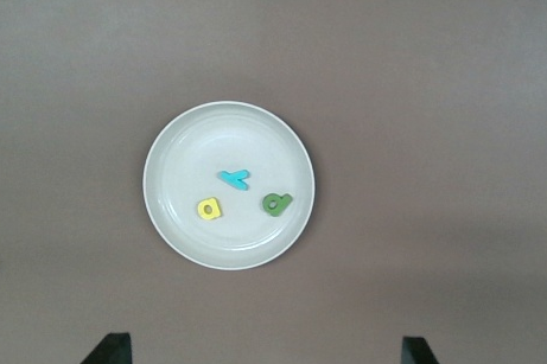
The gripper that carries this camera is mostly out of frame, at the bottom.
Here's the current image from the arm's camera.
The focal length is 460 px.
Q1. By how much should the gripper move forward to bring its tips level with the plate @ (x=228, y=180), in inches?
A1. 15.3 in forward.

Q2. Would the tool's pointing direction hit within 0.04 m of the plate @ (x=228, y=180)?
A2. nope

